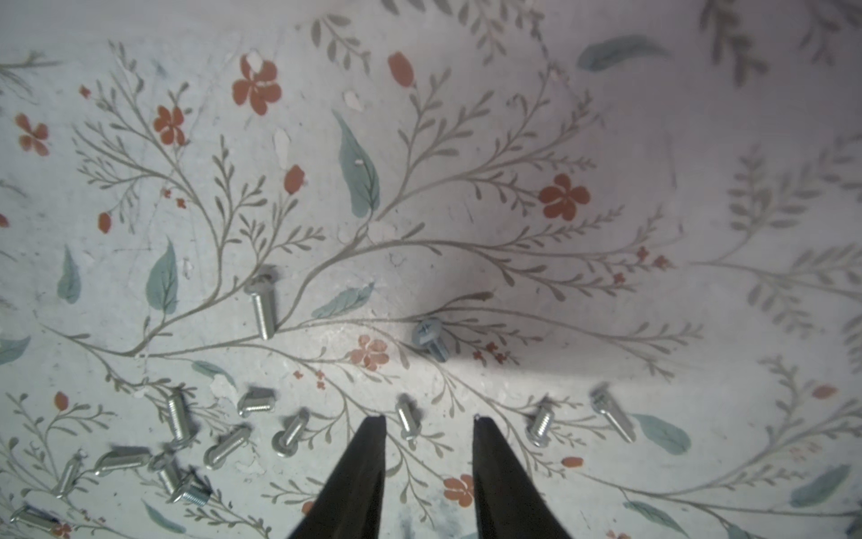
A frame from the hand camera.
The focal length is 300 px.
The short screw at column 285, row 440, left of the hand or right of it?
Left, as far as I can tell.

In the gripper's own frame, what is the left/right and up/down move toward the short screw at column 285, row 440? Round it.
It's 0.06 metres left and 0.03 metres down in the gripper's frame.

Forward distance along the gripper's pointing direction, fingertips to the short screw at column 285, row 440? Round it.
Estimated 0.02 metres.

